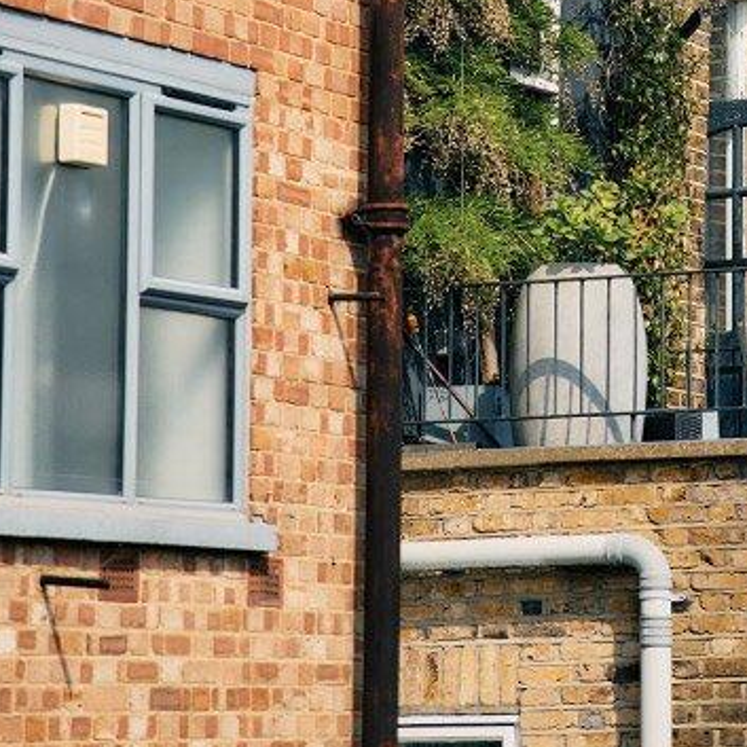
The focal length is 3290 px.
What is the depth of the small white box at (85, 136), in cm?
1005.5
